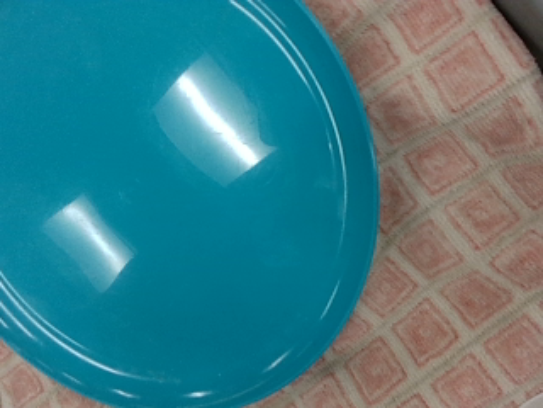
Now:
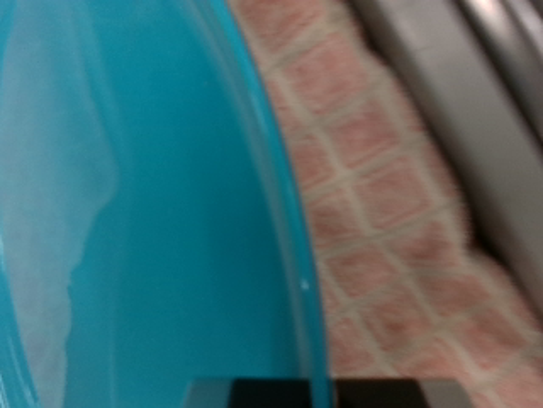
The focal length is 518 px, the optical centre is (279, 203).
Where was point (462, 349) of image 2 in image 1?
out of view
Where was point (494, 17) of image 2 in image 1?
out of view
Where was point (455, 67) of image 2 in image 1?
out of view
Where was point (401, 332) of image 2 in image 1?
[488, 227]
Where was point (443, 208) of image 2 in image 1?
[522, 78]
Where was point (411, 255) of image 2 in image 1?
[492, 141]
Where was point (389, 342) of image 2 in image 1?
[476, 239]
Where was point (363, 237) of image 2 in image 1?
[439, 127]
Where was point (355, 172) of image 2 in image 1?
[423, 57]
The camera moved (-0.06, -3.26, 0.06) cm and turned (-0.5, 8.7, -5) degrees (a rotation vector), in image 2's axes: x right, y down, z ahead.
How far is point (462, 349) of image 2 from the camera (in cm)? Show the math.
Match in image 1: out of view, so can't triangulate
Depth by eye ~ 17.2 cm
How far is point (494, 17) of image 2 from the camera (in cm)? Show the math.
Match in image 1: out of view, so can't triangulate
Depth by eye ~ 13.0 cm
